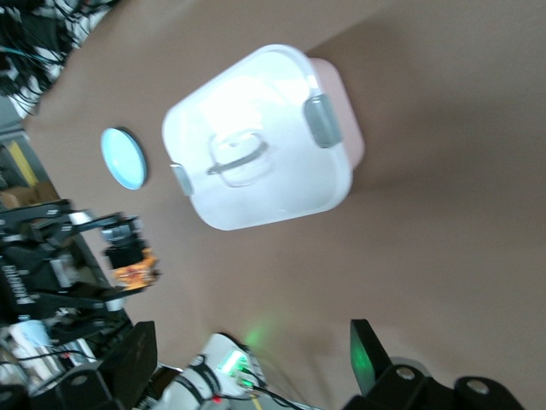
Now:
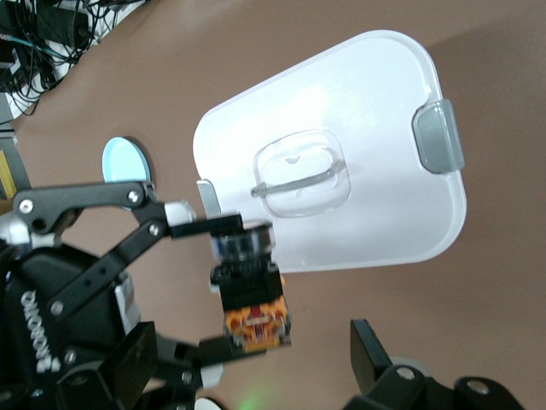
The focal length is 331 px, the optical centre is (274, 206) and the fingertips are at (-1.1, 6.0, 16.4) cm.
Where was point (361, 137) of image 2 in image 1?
[274, 124]
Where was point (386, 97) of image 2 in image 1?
[283, 95]
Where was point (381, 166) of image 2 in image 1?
[290, 145]
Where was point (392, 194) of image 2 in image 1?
[300, 164]
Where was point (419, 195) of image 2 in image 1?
[316, 164]
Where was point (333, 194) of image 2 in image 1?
[265, 167]
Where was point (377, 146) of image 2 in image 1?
[285, 131]
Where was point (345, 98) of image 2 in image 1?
[259, 97]
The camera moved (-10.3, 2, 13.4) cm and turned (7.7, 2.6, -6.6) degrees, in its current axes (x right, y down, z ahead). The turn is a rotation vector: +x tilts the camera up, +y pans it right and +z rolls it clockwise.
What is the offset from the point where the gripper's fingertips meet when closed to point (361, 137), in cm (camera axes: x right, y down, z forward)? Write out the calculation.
Same point in image 1: (274, 124)
Lens distortion: small
Without the rotation = (274, 124) rotated by (-7.7, -2.6, 6.6) degrees = (266, 170)
Parallax in x = 266 - 361 = -95 px
Pixels from centre = 266 - 274 = -8 px
Depth = (focal length * move right - pixels from centre * move ahead) / parallax = (331 * (-10.3) - (-8) * 13.4) / (-95) = (-3409.3 - (-107.2)) / (-95) = -3302.1 / (-95) = 34.8 cm
Right of the camera = (x - centre x) * depth / focal length = (361 - 274) * 34.8 / 331 = 9.1 cm
Down from the camera = (y - centre y) * depth / focal length = (137 - 206) * 34.8 / 331 = -7.3 cm
Offset = (right, down, depth) - fingertips = (9.1, -7.3, 34.8) - (-1.1, 6.0, 16.4) = (10.2, -13.3, 18.4) cm
Between the fingers? no
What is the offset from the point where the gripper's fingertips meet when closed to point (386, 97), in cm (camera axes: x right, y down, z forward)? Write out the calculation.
Same point in image 1: (283, 95)
Lens distortion: small
Without the rotation = (283, 95) rotated by (-7.7, -2.6, 6.6) degrees = (278, 143)
Parallax in x = 278 - 386 = -108 px
Pixels from centre = 278 - 274 = 4 px
Depth = (focal length * move right - pixels from centre * move ahead) / parallax = (331 * (-10.3) - 4 * 13.4) / (-108) = (-3409.3 - 53.6) / (-108) = -3462.9 / (-108) = 32.1 cm
Right of the camera = (x - centre x) * depth / focal length = (386 - 274) * 32.1 / 331 = 10.9 cm
Down from the camera = (y - centre y) * depth / focal length = (97 - 206) * 32.1 / 331 = -10.6 cm
Offset = (right, down, depth) - fingertips = (10.9, -10.6, 32.1) - (-1.1, 6.0, 16.4) = (12.0, -16.6, 15.7) cm
Between the fingers? no
